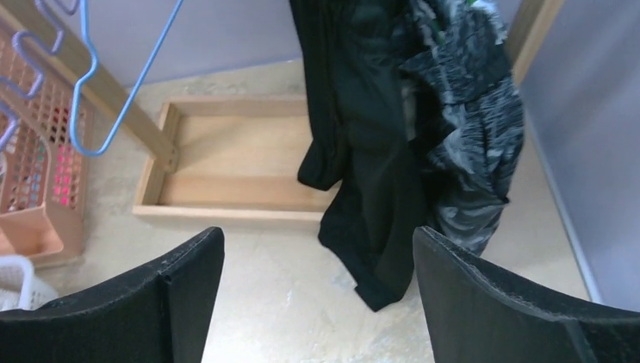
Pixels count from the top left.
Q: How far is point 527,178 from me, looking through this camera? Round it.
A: approximately 62 cm
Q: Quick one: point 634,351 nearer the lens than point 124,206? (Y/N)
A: Y
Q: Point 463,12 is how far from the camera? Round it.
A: approximately 22 cm
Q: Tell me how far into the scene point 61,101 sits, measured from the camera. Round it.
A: approximately 71 cm
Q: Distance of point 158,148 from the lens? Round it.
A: approximately 64 cm
